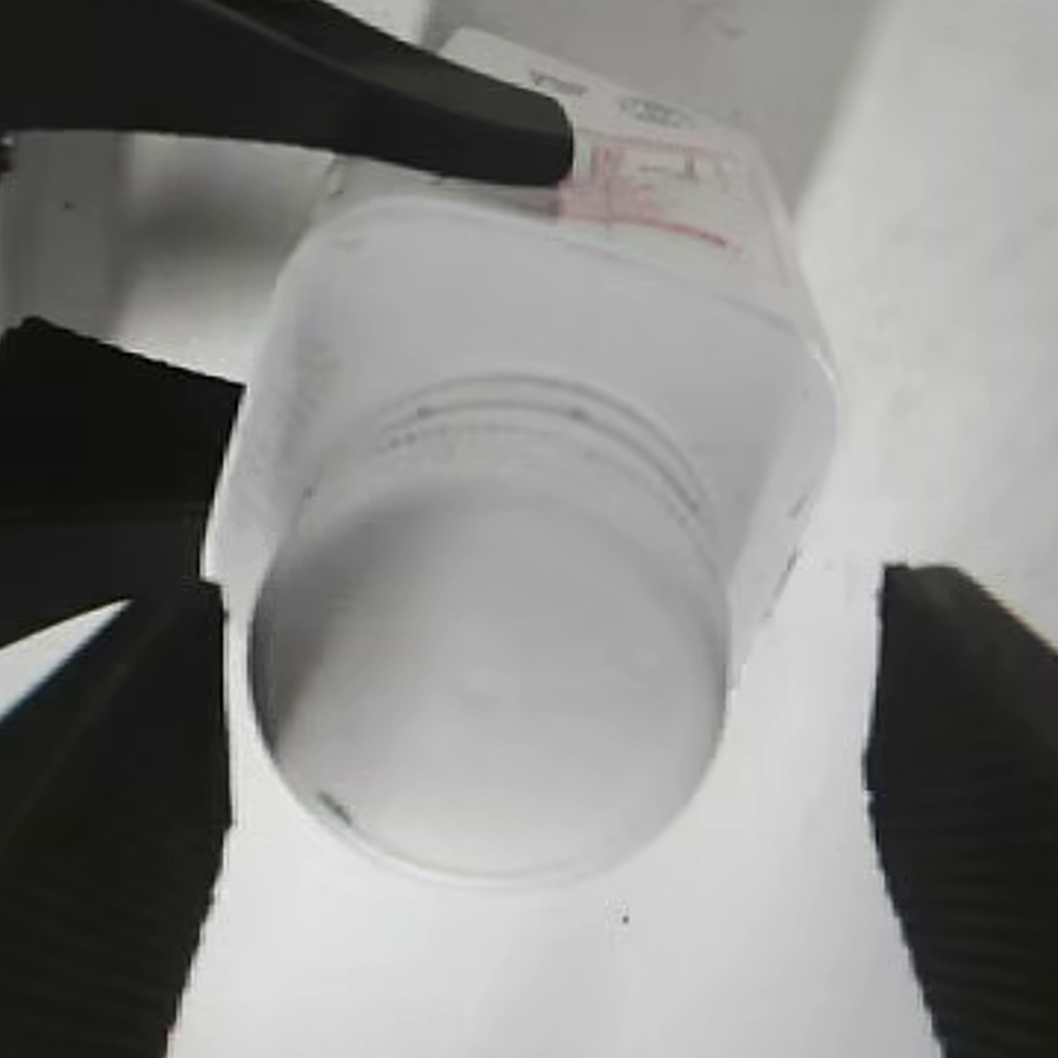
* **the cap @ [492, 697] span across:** 3.9 cm.
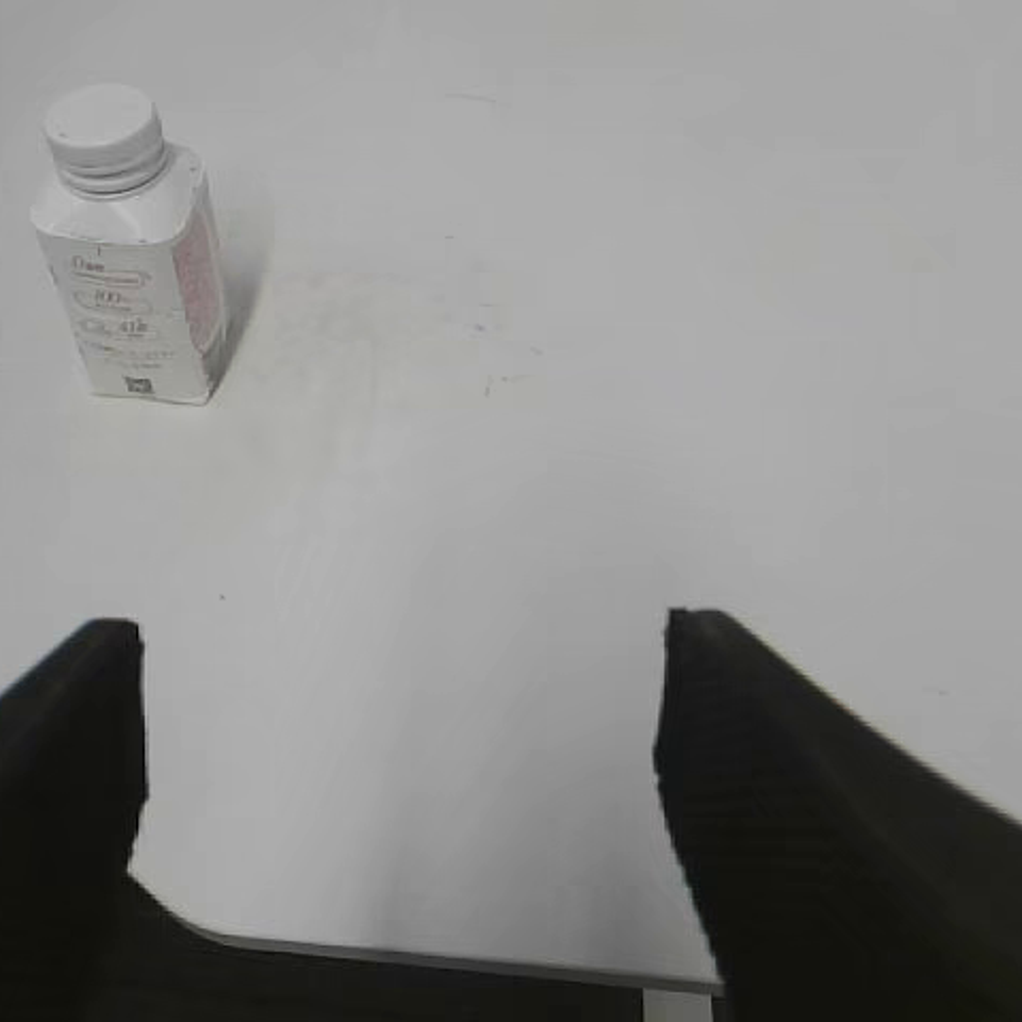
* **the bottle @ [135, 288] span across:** 6.4 cm.
